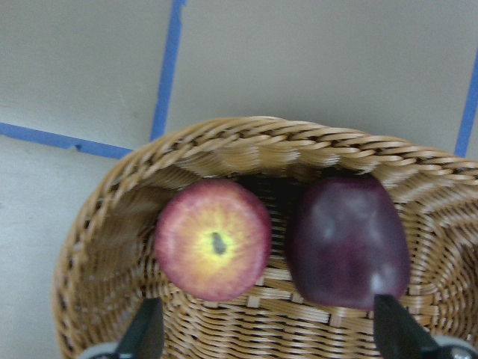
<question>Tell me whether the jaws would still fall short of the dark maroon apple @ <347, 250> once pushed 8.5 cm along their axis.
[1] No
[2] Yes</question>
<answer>[1] No</answer>
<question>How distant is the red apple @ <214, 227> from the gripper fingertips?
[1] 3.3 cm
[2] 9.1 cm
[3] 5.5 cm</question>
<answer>[3] 5.5 cm</answer>
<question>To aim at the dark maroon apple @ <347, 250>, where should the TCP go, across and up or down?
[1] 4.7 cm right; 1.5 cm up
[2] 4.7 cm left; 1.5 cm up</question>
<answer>[1] 4.7 cm right; 1.5 cm up</answer>
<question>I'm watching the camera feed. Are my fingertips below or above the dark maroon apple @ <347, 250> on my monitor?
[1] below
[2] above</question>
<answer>[1] below</answer>
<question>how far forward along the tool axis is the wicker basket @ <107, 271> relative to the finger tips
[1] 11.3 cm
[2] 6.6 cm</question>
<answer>[2] 6.6 cm</answer>
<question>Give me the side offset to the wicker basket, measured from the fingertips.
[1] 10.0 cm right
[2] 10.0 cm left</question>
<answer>[2] 10.0 cm left</answer>
